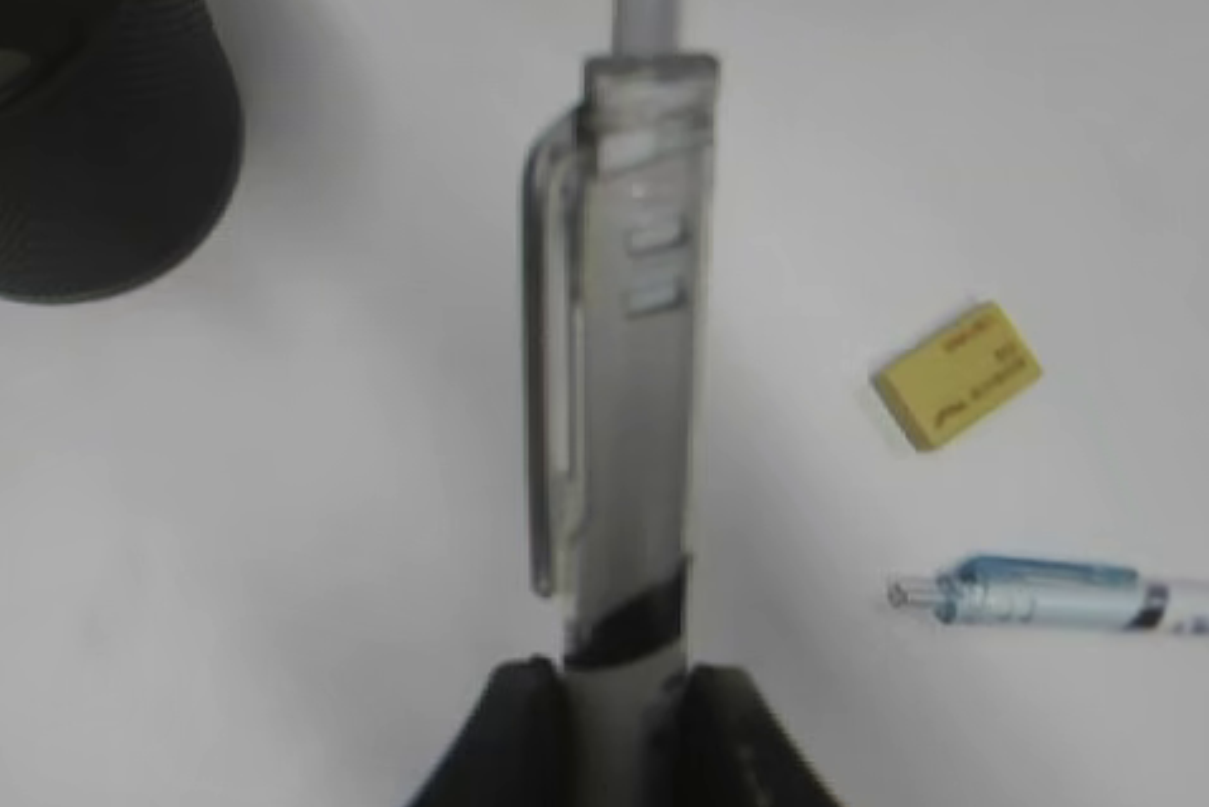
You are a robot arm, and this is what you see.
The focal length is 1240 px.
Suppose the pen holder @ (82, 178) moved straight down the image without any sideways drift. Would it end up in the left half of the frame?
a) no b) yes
b
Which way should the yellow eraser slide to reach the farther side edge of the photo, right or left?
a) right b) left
b
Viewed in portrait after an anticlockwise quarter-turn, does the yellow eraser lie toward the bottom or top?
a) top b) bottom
a
